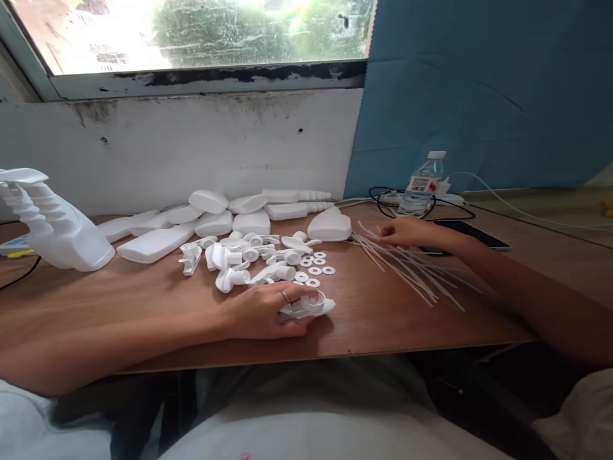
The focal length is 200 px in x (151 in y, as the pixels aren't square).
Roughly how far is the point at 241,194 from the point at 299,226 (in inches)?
10.80

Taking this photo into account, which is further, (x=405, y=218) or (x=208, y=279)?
(x=405, y=218)

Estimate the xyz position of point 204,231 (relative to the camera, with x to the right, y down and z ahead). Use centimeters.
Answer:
(-25.8, 0.5, 47.7)

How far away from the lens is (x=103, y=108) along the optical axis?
0.444 m

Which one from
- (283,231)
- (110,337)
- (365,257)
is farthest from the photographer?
(283,231)

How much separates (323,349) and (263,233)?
0.320 meters

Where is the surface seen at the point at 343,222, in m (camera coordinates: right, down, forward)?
(0.082, -0.024, 0.499)

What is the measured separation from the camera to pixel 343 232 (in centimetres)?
46.2

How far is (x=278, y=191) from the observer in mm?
622

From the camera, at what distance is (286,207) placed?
56.9cm

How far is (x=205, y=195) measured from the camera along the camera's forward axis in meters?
0.473

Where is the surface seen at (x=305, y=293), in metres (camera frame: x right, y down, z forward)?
(-0.003, 0.105, 0.257)

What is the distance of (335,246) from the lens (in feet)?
1.547

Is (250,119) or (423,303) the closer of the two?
(423,303)

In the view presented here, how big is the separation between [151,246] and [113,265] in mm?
114

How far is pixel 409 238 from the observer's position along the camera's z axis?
35.3 centimetres

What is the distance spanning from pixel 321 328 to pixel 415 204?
19.16 inches

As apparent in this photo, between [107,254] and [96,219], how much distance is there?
1.092 ft

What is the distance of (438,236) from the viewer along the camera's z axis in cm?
33.5

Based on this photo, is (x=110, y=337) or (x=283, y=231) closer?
(x=110, y=337)

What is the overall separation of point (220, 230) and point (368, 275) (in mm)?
354

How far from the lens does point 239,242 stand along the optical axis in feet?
1.382

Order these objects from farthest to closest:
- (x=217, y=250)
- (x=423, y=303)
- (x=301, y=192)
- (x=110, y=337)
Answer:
(x=301, y=192) > (x=217, y=250) > (x=423, y=303) > (x=110, y=337)
